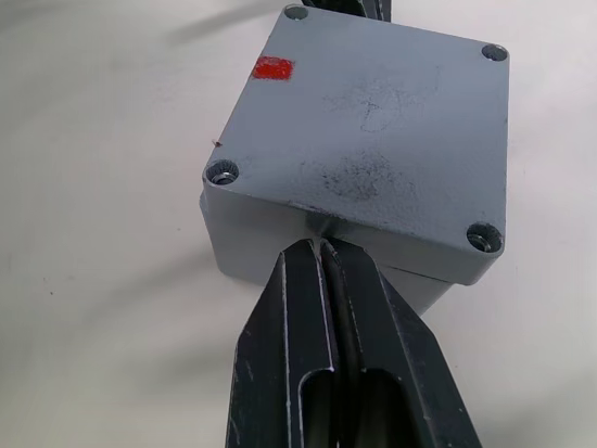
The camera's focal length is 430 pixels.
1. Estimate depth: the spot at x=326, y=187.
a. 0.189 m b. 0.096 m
b
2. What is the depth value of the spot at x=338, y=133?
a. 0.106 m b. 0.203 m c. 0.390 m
a
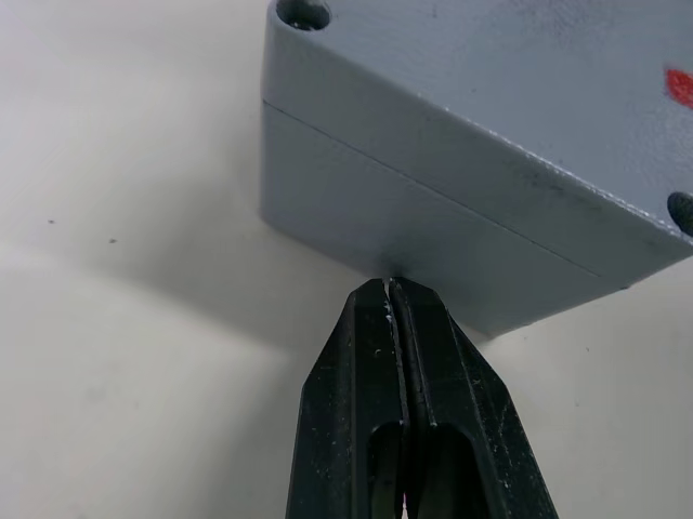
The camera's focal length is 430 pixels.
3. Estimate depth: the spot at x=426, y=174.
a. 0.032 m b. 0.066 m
b
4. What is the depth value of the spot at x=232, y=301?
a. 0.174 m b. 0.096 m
b
